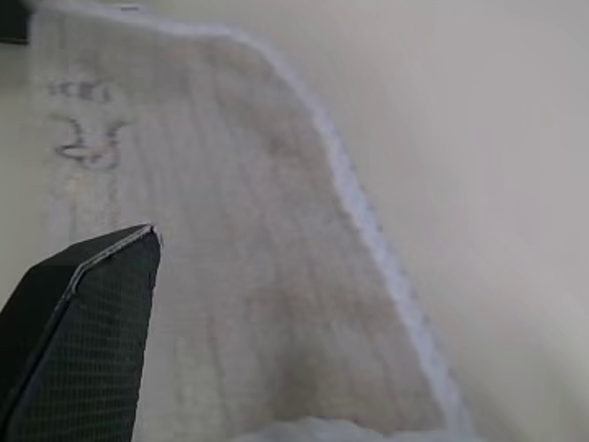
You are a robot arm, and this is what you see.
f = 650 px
So how far away from us is the spot at (221, 267) in this picture?
approx. 19.9 cm
So how far away from us is the spot at (102, 146) in this picture?
approx. 22.5 cm
So how far away from us is the spot at (126, 266) in this picture?
approx. 9.0 cm
